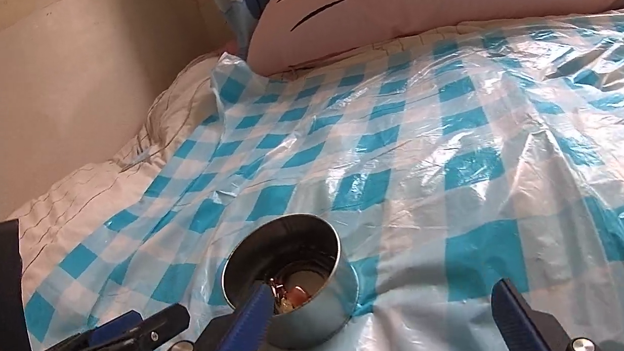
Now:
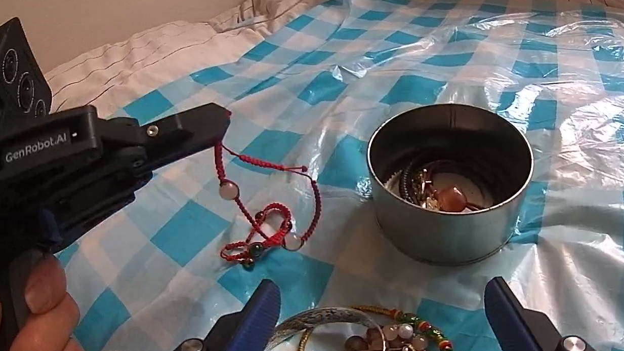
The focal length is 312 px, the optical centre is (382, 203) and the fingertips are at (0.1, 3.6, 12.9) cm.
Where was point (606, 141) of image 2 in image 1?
[433, 194]
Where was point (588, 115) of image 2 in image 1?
[420, 172]
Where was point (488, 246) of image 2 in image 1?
[330, 326]
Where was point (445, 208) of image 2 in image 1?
[293, 305]
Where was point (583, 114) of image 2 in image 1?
[415, 173]
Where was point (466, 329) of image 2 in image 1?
out of view
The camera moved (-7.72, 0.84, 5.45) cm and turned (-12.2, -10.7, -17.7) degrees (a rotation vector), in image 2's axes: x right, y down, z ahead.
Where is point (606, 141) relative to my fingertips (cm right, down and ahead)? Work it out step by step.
Match in image 1: (433, 194)
Lens distortion: too large to triangulate
Depth by eye ~ 20.2 cm
Right of the camera ~ 18.2 cm
Down from the camera ~ -5.0 cm
Offset = (right, down, depth) - fingertips = (18.2, -5.0, 20.2) - (0.1, 3.6, 12.9) = (18.1, -8.6, 7.3) cm
Would the fingertips close on that exact spot? no
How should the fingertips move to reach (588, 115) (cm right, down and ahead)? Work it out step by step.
Match in image 1: (420, 172)
Lens distortion: too large to triangulate
Depth by eye ~ 22.8 cm
Right of the camera ~ 18.6 cm
Down from the camera ~ -8.0 cm
Offset = (right, down, depth) - fingertips = (18.6, -8.0, 22.8) - (0.1, 3.6, 12.9) = (18.5, -11.6, 9.9) cm
Would the fingertips close on that exact spot? no
